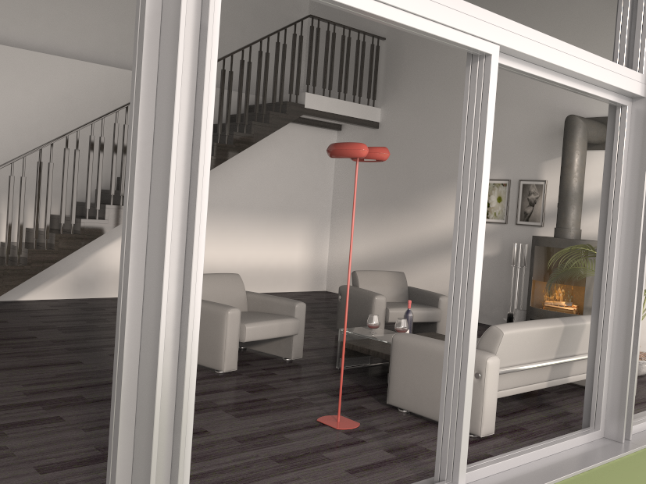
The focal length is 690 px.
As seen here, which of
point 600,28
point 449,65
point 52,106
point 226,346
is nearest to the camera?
point 226,346

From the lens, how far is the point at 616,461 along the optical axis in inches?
160

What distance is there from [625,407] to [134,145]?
3.55 metres

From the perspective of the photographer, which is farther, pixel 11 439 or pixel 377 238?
pixel 377 238

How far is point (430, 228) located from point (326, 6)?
4.53 m

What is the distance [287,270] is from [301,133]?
7.25 feet

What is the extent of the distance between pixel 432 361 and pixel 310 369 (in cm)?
161

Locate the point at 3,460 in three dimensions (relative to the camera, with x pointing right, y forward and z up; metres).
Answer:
(-1.59, 3.53, -1.09)

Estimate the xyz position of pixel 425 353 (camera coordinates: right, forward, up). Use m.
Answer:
(0.68, 4.61, -0.74)

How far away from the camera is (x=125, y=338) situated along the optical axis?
2276 millimetres

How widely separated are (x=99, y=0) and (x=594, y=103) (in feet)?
22.4

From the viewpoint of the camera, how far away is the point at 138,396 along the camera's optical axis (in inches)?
91.1

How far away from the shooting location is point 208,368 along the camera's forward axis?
570 cm

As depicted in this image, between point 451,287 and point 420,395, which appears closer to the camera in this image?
point 451,287

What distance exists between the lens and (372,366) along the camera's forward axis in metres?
6.18

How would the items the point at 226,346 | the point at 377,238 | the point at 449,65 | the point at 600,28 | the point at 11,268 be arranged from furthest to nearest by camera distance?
the point at 377,238 > the point at 449,65 > the point at 600,28 > the point at 11,268 > the point at 226,346

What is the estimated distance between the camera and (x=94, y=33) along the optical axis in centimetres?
982

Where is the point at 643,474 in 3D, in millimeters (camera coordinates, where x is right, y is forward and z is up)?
(1817, 3886, -1318)

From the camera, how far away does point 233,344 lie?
552cm

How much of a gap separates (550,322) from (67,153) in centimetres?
555

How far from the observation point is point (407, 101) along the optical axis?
10.3 m

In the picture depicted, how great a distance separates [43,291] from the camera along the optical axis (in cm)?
869

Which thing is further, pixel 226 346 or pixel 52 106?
pixel 52 106
